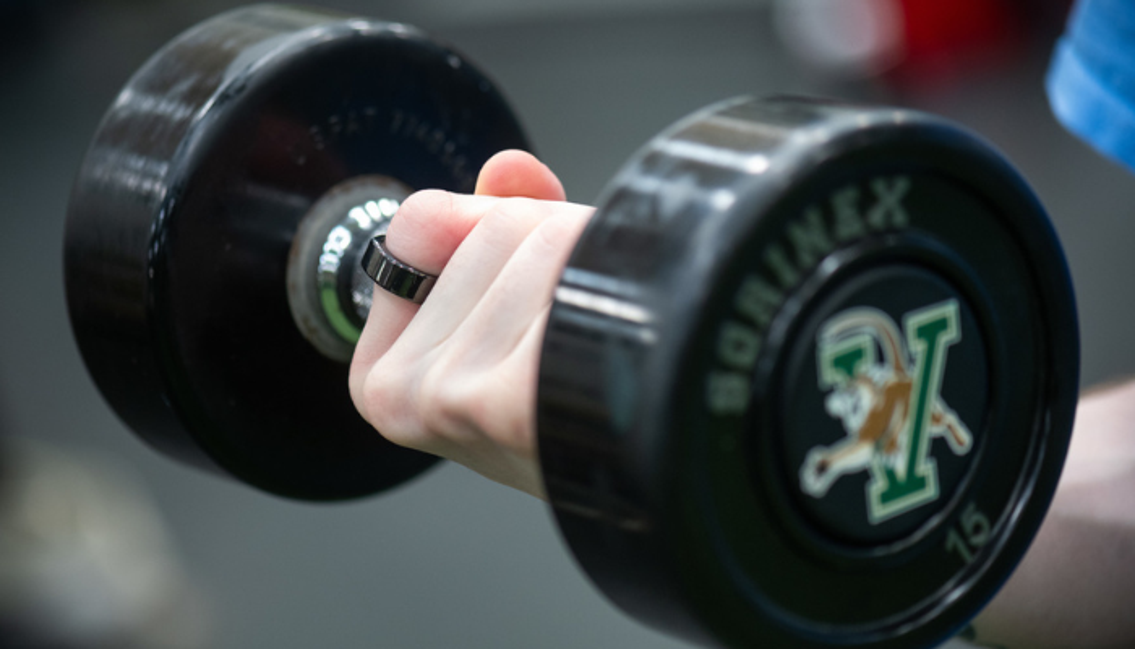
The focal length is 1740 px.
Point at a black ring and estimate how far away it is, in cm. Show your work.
Location: (396, 273)
Edge pixels: (365, 252), (428, 294)
Apparent size = √((428 - 365)² + (294 - 252)²) = 76 px
Actual size ≈ 2.1 cm
Distance = focal length · actual size / apparent size = 1740 · 2.1 / 76 = 48.1 cm
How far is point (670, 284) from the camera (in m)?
0.394
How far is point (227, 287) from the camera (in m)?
0.538
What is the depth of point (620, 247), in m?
0.408
